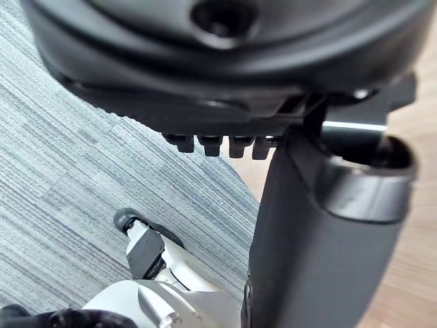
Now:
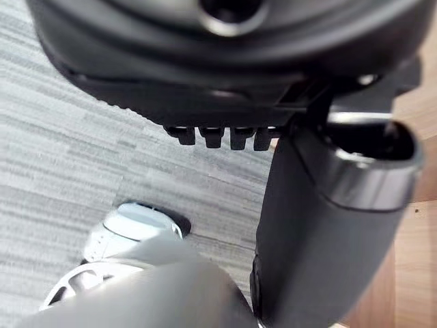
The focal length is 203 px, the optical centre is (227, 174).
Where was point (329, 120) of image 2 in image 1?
moved
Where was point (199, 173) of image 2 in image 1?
[153, 197]
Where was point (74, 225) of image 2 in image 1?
out of view
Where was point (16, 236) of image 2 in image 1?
out of view
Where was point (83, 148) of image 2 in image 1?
[34, 129]
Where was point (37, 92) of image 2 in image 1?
[14, 56]
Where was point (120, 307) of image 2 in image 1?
out of view
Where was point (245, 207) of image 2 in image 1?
[194, 253]
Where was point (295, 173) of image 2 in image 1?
on the gripper
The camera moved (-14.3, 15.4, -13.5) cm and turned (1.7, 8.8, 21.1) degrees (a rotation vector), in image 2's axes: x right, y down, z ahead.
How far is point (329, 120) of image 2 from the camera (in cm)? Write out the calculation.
Match in image 1: it moved, so can't triangulate
Estimated depth ≈ 4.7 cm
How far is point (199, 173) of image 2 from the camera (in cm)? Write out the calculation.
Match in image 1: (153, 197)
Lens distortion: small
Without the rotation = (153, 197) rotated by (-1.7, -8.8, -21.1) degrees = (131, 238)
Shift in x = 131 − 199 = -68 px
Pixels from centre = 131 − 227 = -96 px
Depth = (focal length × move right − pixels from centre × move ahead) / shift = (203 × (-14.3) − (-96) × (-13.5)) / (-68) = (-2902.9 − 1296) / (-68) = -4198.9 / (-68) = 61.7 cm
